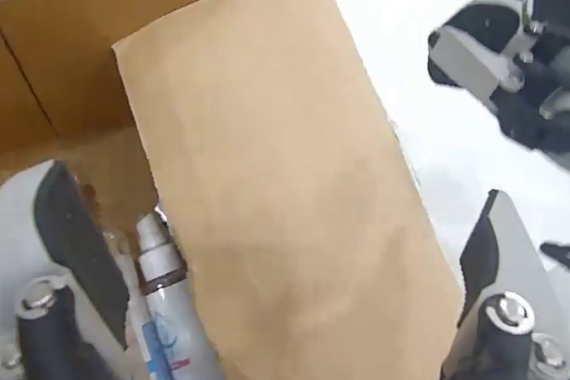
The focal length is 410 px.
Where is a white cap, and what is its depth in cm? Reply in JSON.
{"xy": [161, 259], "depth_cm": 26.2}
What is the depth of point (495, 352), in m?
0.073
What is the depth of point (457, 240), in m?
0.393
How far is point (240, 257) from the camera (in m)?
0.193
